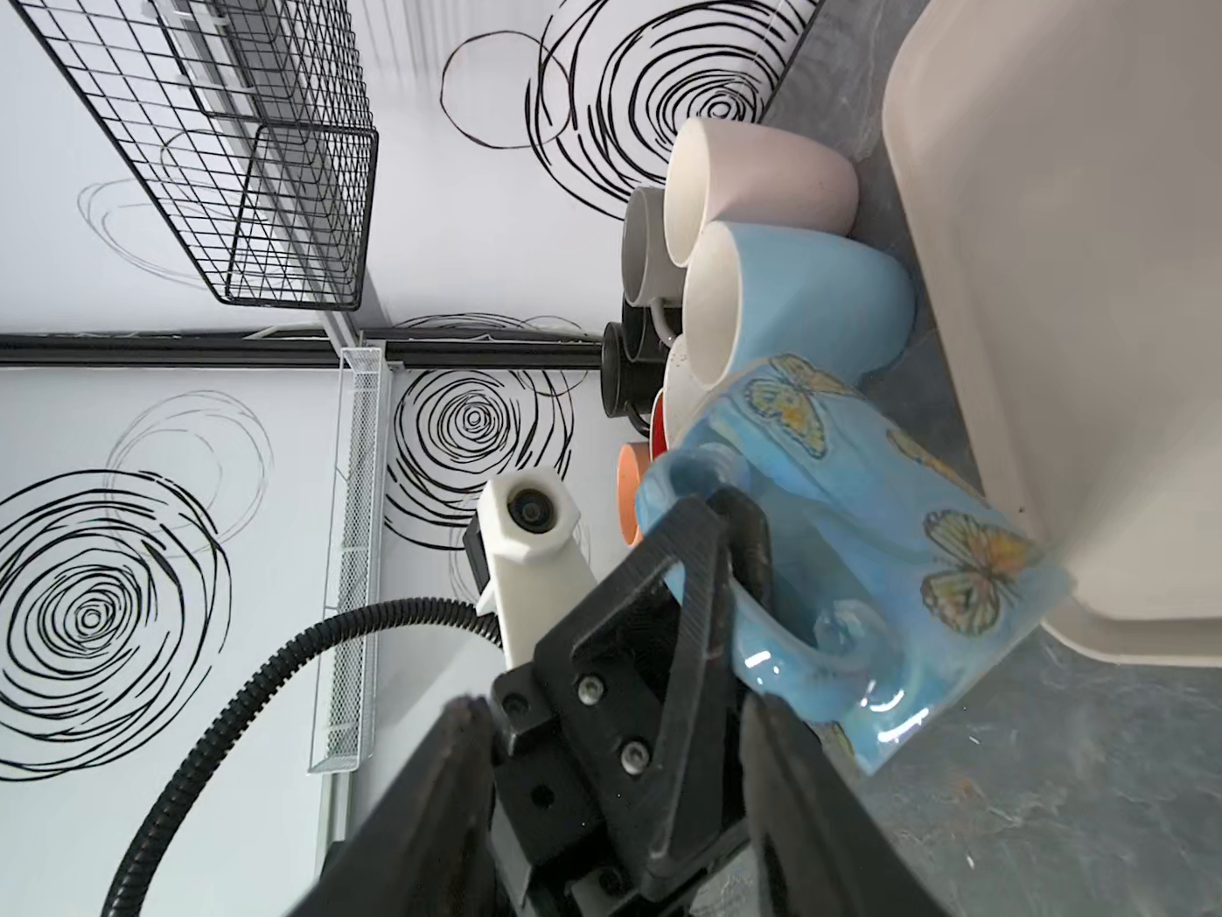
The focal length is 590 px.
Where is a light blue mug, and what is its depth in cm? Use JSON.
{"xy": [800, 291], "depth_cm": 28.0}
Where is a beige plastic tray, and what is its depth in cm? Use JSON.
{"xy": [1179, 94], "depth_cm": 18.6}
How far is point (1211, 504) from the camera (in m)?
0.177
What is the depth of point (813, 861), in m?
0.064
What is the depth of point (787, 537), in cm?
16.7
